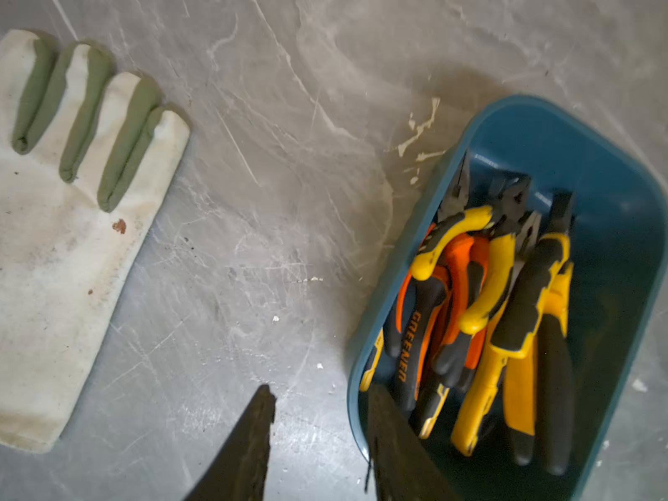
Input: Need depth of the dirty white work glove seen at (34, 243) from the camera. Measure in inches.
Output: 7.1 inches
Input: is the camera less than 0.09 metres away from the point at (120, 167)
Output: no
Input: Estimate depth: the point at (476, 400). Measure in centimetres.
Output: 18.1 centimetres
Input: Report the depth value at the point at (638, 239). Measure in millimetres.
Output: 212 millimetres
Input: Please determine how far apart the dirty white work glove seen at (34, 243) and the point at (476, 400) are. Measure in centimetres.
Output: 30.6 centimetres
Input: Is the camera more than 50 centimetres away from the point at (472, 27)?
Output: no
